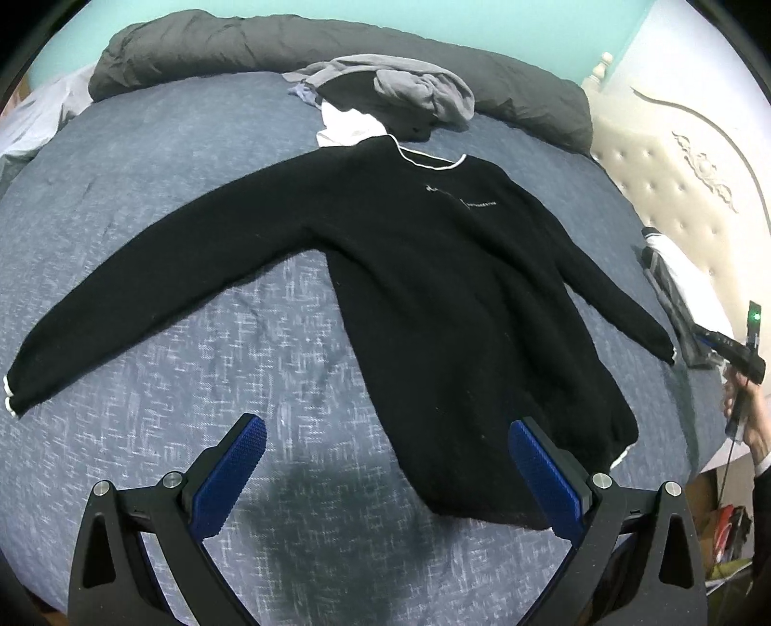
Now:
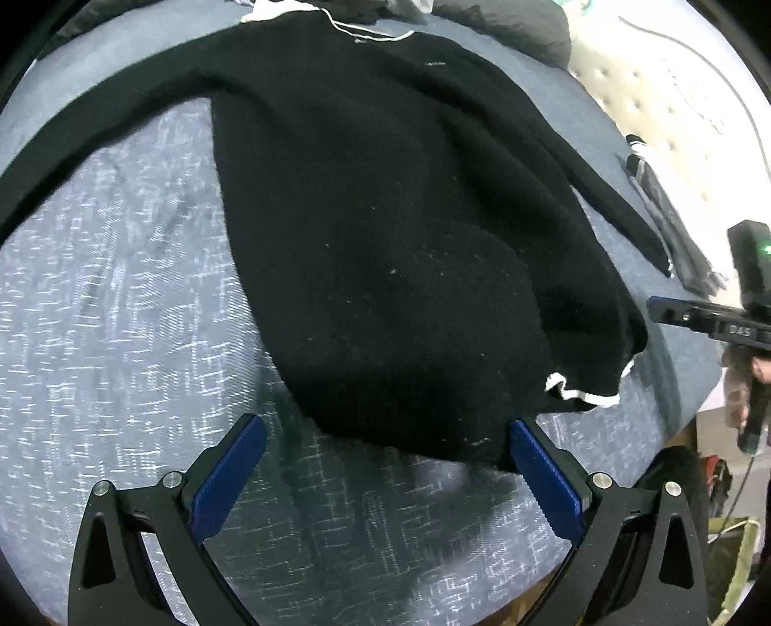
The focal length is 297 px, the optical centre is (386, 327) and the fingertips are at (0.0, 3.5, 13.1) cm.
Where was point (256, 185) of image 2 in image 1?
[382, 356]
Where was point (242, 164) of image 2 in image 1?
[366, 332]
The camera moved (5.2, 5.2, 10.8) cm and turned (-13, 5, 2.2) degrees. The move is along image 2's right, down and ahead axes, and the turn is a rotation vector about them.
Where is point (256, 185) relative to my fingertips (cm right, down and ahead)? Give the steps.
Match in image 1: (382, 356)
Lens distortion: too large to triangulate
Depth by eye ≈ 14.8 cm
Right of the camera ≈ -7.7 cm
Down from the camera ≈ -8.4 cm
Offset = (right, down, depth) - fingertips = (-7.7, -8.4, 14.8) - (0.0, 3.5, 13.1) = (-7.7, -11.9, 1.7) cm
Would the fingertips close on that exact spot? no
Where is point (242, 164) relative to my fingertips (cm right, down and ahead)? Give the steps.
Match in image 1: (366, 332)
Lens distortion: too large to triangulate
Depth by eye ≈ 14.9 cm
Right of the camera ≈ -9.0 cm
Down from the camera ≈ -10.2 cm
Offset = (right, down, depth) - fingertips = (-9.0, -10.2, 14.9) - (0.0, 3.5, 13.1) = (-9.0, -13.7, 1.8) cm
Would the fingertips close on that exact spot? no
